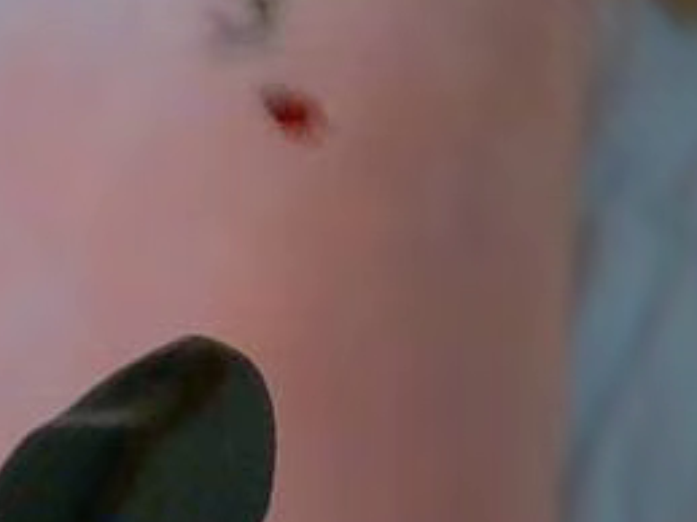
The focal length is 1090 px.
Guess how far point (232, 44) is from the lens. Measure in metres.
Its depth is about 0.230 m.

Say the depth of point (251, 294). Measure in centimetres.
Depth: 19.2 cm.

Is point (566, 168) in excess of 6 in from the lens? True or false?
true

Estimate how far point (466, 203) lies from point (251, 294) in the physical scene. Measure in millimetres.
Straight line: 50 mm.

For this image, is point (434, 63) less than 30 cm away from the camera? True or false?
true

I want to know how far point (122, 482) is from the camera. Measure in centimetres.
Maybe 7.6 cm.

